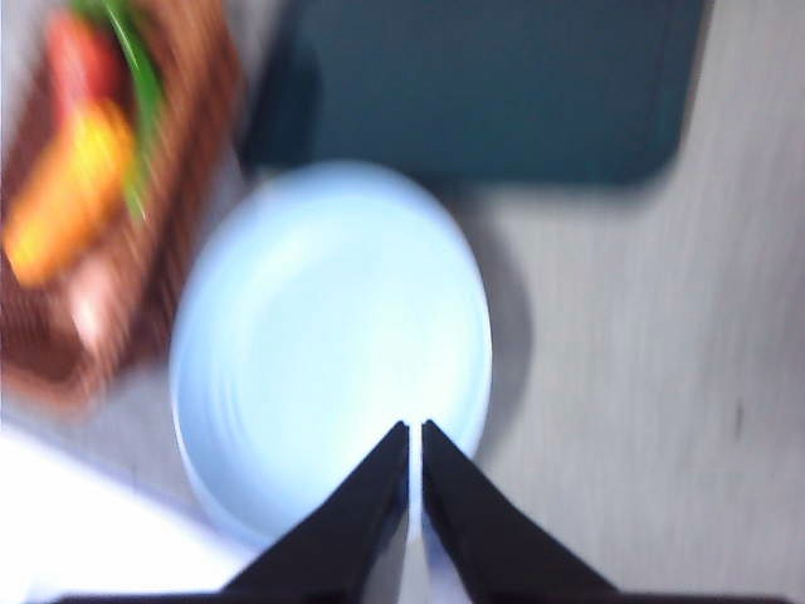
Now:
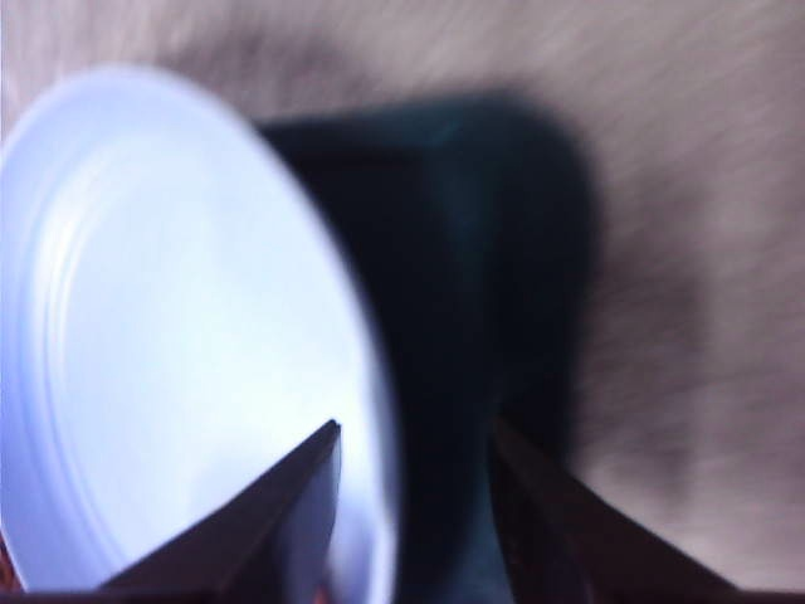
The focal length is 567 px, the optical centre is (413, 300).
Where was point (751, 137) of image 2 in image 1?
out of view
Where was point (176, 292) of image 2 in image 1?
out of view
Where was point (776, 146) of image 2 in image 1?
out of view
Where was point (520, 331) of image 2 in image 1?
out of view
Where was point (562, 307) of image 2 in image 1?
out of view
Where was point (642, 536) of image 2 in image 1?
on the gripper
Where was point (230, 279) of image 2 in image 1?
out of view
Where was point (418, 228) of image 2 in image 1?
out of view
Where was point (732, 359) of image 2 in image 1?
out of view
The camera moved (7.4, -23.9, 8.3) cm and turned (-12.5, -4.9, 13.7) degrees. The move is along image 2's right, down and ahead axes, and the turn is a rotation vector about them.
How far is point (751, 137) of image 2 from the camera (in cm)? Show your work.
Match in image 1: out of view, so can't triangulate
Depth by eye ≈ 9.8 cm
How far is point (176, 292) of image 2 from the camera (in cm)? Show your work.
Match in image 1: out of view, so can't triangulate
Depth by eye ≈ 18.3 cm
